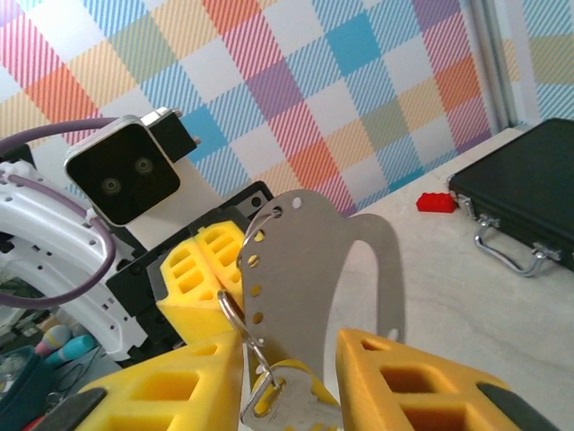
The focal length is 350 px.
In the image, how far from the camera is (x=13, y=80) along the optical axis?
0.610 m

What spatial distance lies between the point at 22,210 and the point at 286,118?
1.624 ft

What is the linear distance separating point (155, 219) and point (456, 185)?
0.500 metres

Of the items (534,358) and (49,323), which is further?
(49,323)

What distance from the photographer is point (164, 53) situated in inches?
24.77

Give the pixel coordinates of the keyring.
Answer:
(235, 316)

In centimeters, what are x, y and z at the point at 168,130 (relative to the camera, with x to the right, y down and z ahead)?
(-5.9, -4.4, 18.0)

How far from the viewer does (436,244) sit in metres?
0.560

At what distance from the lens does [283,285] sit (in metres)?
0.117

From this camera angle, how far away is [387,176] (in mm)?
799

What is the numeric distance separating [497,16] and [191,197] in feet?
2.485

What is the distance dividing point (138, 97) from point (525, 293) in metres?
0.680

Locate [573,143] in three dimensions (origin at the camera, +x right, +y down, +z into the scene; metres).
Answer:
(0.409, -0.103, 0.492)

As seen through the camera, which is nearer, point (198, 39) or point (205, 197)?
point (205, 197)

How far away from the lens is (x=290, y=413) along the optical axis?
11.9cm

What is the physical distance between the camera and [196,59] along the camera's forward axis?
0.641 meters

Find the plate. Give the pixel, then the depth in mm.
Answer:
[314,260], 119 mm

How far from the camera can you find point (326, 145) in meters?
0.745

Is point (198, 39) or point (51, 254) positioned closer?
point (51, 254)
